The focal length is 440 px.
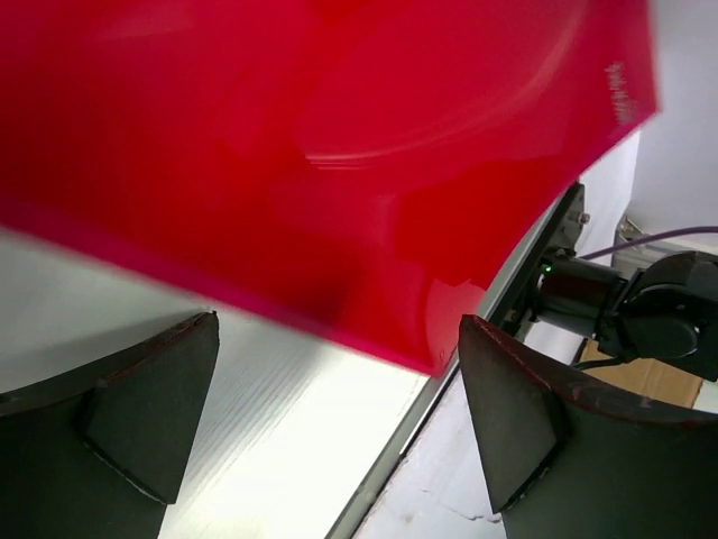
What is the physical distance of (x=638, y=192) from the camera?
61.5cm

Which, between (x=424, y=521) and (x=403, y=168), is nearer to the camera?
(x=403, y=168)

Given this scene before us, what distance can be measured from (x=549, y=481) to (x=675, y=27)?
1.758 feet

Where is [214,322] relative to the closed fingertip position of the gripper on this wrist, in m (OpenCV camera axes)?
(-0.041, 0.000, 0.001)

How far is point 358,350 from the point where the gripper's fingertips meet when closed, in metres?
0.08

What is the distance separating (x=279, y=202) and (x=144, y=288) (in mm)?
54

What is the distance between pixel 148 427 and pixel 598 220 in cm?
55.5

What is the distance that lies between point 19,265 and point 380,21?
143 mm

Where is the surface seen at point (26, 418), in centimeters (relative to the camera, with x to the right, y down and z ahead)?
(-4.8, 2.2, 6.5)

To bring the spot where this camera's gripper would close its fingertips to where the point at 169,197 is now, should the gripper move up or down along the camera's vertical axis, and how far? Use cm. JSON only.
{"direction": "up", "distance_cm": 3.9}

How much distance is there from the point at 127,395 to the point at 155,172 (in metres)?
0.06

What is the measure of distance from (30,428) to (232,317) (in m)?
0.09

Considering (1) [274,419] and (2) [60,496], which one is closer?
(2) [60,496]

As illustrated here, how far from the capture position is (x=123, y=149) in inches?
4.49

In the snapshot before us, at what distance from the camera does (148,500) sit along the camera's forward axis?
103 millimetres

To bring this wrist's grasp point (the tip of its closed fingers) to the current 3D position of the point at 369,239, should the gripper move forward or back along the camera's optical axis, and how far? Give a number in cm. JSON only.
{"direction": "forward", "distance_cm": 5.3}

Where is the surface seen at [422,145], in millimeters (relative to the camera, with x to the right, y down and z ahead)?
(34, -61, 208)

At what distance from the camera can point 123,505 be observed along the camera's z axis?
0.09 meters

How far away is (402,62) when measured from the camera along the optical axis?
0.589 ft

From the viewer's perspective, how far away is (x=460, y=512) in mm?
468

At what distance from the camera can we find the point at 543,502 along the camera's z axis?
8.2cm

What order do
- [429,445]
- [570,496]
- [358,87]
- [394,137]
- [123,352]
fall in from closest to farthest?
[570,496], [123,352], [358,87], [394,137], [429,445]

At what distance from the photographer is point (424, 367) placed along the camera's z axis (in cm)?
29.1

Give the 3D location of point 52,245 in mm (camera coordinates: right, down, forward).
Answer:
(-75, -7, 110)

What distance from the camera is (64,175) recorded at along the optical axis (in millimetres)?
106

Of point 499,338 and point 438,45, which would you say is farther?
point 438,45

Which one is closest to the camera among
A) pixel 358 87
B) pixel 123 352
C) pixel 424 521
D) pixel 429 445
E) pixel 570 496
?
pixel 570 496
